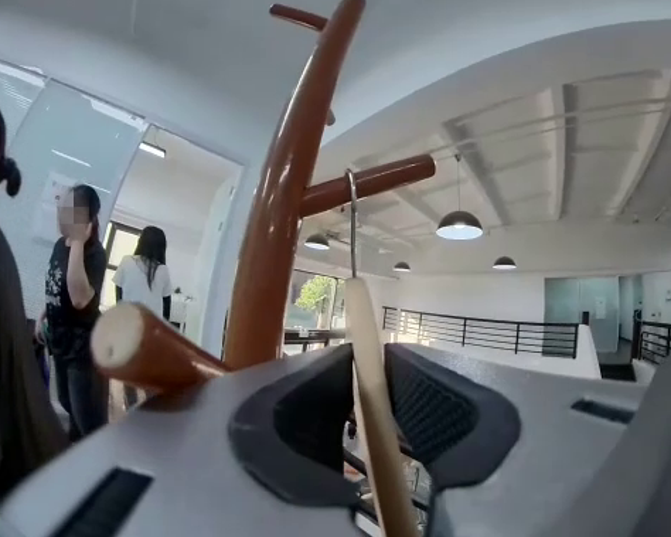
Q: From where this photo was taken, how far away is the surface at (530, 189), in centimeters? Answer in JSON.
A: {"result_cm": 313.0}
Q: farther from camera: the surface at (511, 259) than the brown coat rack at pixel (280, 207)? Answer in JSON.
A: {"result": true}
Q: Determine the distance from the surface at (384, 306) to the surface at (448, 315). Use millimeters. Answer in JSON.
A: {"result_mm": 2408}
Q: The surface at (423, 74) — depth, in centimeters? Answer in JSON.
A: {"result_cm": 62.6}
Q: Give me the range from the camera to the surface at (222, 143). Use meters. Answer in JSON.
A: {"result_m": 1.736}
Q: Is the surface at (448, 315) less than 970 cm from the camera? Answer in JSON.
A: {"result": true}
